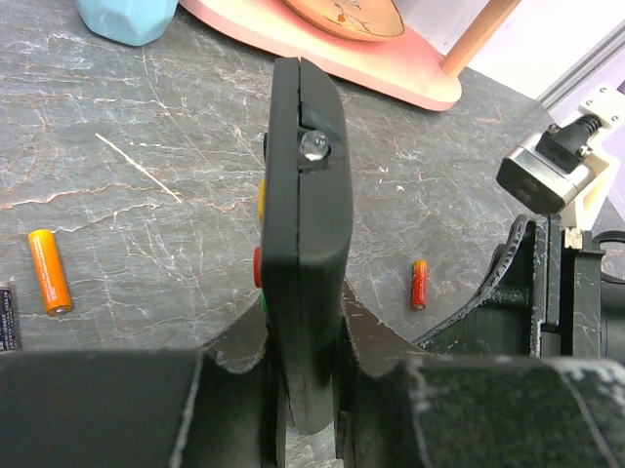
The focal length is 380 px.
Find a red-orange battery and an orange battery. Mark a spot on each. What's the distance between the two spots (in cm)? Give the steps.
Red-orange battery: pixel (420, 268), depth ≈ 30.5 cm
Orange battery: pixel (57, 302), depth ≈ 17.4 cm
Offset in the image plane ≈ 20.1 cm
Depth offset = 30.5 − 17.4 = 13.1 cm
Distance = √(offset in the image plane² + depth offset²) = √(20.1² + 13.1²) = 24.0 cm
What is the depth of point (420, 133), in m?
0.452
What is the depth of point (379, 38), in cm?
42.5
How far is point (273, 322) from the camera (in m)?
0.073
